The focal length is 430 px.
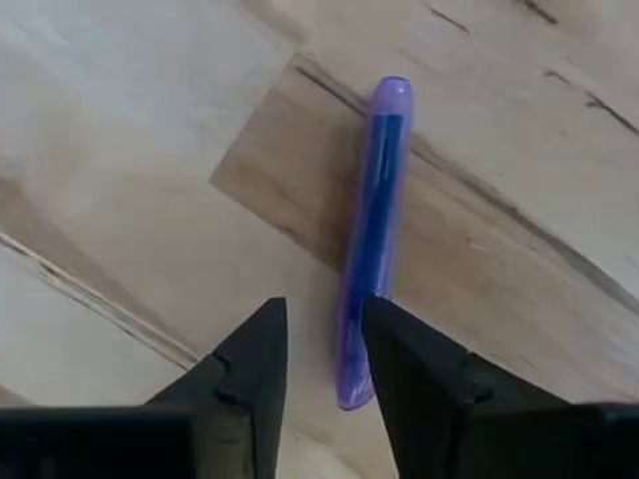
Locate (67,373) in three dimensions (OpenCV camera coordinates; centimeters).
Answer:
(-7.0, 3.7, 11.4)

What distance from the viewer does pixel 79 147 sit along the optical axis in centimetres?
9.8

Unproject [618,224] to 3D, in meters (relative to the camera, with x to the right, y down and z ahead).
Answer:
(0.076, -0.004, 0.115)

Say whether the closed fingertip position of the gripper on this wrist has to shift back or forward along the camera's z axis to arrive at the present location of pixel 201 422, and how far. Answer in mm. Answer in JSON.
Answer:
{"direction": "back", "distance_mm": 74}

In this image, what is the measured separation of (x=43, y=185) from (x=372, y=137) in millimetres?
80

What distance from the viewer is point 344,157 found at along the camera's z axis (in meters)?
0.10

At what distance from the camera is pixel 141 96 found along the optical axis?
0.10m

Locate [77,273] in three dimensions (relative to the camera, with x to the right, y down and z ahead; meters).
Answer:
(-0.062, 0.009, 0.106)

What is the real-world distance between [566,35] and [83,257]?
0.13 meters

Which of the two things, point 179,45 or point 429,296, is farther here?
point 429,296

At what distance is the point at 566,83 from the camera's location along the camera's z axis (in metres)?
0.10

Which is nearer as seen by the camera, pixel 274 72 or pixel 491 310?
pixel 274 72

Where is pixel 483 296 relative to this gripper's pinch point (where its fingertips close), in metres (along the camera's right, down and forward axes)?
(0.041, -0.004, 0.008)

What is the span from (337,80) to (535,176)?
5.4 cm

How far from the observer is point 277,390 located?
81mm

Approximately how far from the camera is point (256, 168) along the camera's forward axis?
103mm

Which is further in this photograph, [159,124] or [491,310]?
[491,310]

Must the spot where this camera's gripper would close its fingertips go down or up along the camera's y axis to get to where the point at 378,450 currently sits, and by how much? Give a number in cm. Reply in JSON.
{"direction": "down", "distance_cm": 4.4}

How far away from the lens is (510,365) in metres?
0.12

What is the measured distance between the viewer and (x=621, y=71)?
0.341ft

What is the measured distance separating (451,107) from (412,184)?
20 millimetres

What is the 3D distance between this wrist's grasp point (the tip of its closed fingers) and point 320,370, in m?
0.02

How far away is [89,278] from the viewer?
4.21 inches

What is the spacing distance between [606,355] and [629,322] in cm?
1.1

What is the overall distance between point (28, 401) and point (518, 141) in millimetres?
147
